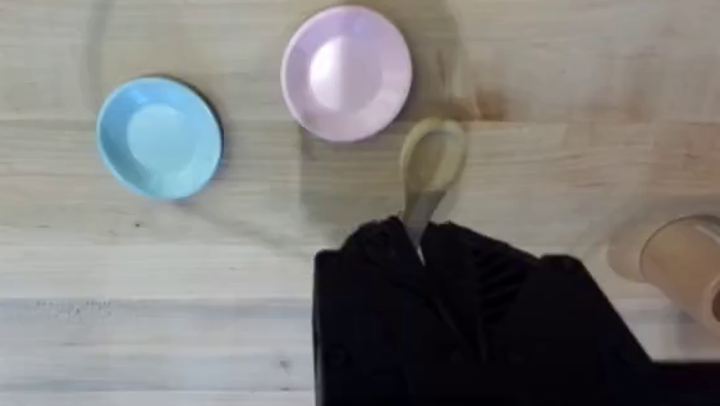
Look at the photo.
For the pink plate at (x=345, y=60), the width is 78 mm.
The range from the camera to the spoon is 310 mm.
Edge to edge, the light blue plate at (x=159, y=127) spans 79 mm.
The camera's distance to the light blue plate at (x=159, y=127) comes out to 300 mm.
